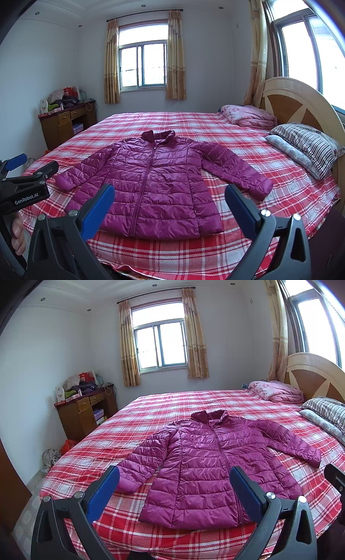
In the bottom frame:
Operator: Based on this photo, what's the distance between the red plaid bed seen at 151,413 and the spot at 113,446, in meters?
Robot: 0.446
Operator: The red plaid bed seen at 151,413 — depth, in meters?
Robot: 0.977
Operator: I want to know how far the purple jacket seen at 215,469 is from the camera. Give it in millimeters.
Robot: 372
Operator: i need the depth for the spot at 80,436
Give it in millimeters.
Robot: 1689
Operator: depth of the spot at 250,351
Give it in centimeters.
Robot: 190.5
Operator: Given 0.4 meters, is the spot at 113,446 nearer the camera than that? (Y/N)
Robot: N
